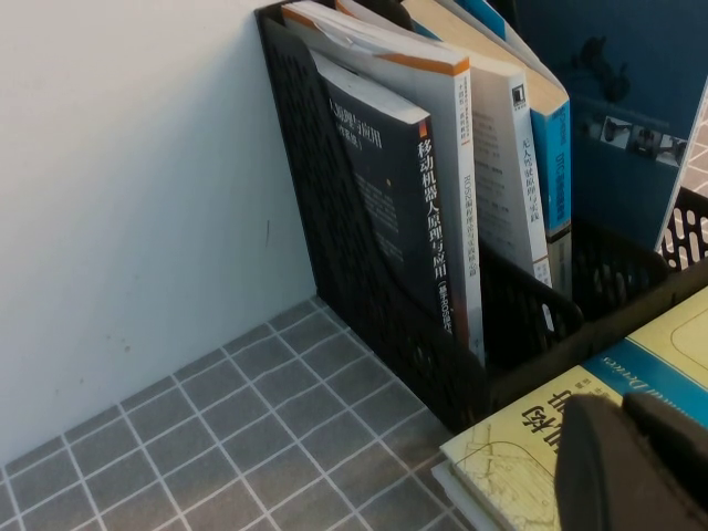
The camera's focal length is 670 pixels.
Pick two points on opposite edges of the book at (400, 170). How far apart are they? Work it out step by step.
Real size ~ 16.6 cm
Edge pixels: (368, 79), (451, 315)
Size in the image = sqrt((451 - 368)**2 + (315 - 79)**2) = 250 px
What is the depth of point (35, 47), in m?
0.423
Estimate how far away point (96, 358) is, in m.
0.551
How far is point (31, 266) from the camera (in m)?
0.484
